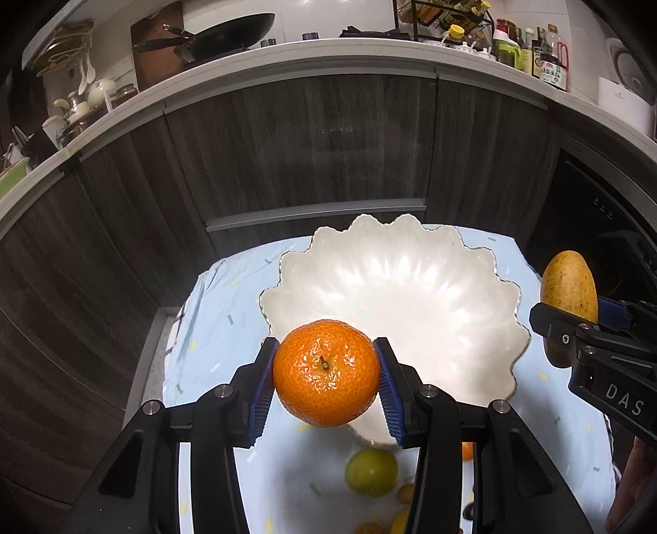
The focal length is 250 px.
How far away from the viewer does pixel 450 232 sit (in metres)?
0.304

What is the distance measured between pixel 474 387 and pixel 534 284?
0.220 metres

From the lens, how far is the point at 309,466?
0.190 metres

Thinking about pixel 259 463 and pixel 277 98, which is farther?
pixel 277 98

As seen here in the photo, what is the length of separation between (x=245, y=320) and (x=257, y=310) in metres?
0.021

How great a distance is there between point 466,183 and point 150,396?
1207mm

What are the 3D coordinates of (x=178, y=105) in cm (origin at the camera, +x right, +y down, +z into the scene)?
(-31.2, -36.9, 37.2)

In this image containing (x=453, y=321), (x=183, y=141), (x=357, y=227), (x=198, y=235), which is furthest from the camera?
(x=198, y=235)

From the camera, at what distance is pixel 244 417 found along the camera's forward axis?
65 millimetres

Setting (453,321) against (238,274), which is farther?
(238,274)

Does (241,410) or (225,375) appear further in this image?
(225,375)

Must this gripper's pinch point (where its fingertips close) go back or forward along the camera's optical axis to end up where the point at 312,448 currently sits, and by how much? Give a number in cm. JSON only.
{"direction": "forward", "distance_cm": 7.2}

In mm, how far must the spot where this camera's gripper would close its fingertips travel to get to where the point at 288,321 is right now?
140

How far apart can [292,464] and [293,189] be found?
531 millimetres

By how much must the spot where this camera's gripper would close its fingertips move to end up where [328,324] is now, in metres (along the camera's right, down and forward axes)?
(0.001, -0.016, -0.028)

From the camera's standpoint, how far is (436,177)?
1.756 ft

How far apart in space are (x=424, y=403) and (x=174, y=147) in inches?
24.86

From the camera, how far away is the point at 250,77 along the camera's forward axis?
0.357 m

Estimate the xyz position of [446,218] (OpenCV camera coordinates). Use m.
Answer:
(0.333, -0.168, 0.622)

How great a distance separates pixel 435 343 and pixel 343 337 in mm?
214

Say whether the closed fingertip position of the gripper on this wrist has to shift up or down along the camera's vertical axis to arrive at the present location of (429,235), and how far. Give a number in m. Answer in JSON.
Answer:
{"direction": "up", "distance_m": 0.094}

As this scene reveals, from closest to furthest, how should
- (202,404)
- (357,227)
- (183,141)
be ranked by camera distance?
(202,404) < (357,227) < (183,141)

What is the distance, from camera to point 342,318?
29.9cm

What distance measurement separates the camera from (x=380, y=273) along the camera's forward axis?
0.334 metres

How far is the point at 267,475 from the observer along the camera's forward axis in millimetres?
183

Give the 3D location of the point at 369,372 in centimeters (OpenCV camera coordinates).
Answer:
(1.7, 3.5, 9.0)

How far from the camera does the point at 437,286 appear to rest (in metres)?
0.313
